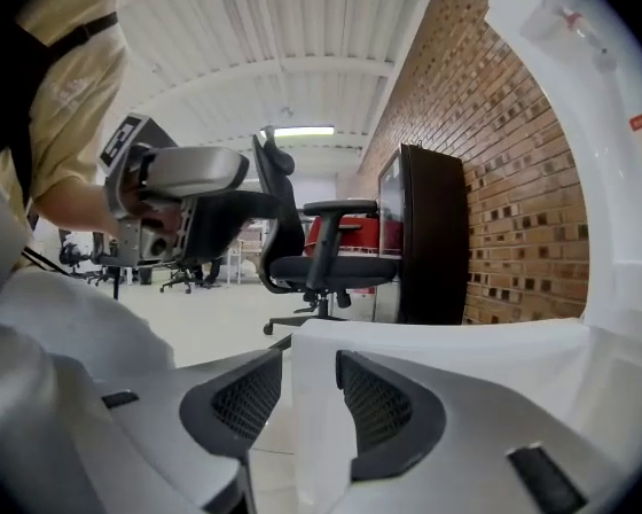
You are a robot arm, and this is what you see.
point [335, 154] camera range:
3.36 metres
point [326, 118] camera depth:
2.55 metres
viewer distance to point [299, 285]:
0.72 metres
point [431, 239] or point [363, 141] farther away:
Point [363, 141]
straight-line distance point [363, 141] to point [359, 171]:
0.62 metres
